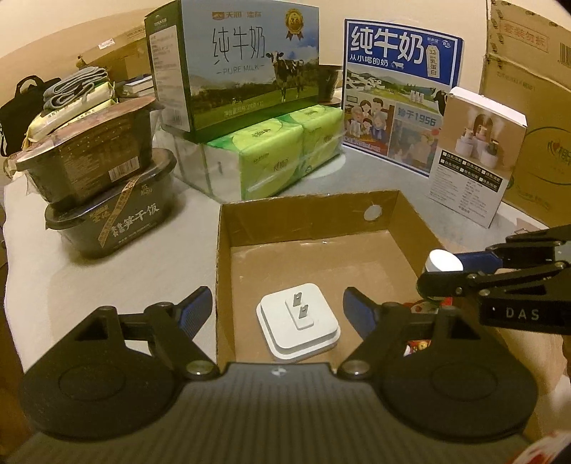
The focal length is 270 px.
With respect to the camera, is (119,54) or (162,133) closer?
(162,133)

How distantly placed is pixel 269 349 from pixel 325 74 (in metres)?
0.515

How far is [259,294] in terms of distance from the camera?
0.261 meters

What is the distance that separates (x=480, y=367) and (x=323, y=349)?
0.174 metres

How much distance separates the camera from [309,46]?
0.384 meters

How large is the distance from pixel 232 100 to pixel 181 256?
0.721 ft

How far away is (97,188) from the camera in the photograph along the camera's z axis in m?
0.266

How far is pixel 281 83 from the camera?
0.384 metres

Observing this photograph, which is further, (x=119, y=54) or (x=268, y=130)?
(x=119, y=54)

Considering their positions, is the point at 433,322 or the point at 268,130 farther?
the point at 268,130

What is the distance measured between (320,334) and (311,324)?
1.1cm

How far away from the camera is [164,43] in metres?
0.264

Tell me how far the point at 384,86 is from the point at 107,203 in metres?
0.484

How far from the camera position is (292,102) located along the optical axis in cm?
42.6

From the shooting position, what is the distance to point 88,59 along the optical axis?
2.422 feet

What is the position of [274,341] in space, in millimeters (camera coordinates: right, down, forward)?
(-3, 91, 196)

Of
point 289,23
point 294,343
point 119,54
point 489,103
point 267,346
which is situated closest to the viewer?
point 294,343

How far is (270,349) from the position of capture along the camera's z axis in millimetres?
199

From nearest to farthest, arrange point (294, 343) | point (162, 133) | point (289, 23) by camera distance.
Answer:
point (294, 343), point (289, 23), point (162, 133)

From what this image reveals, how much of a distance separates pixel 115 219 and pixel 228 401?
31.2cm

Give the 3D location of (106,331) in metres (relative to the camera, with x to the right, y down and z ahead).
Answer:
(-0.059, 0.037, 0.073)

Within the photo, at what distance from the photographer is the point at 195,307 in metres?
0.115

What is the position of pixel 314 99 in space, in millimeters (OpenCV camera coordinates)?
(69, -239, 463)
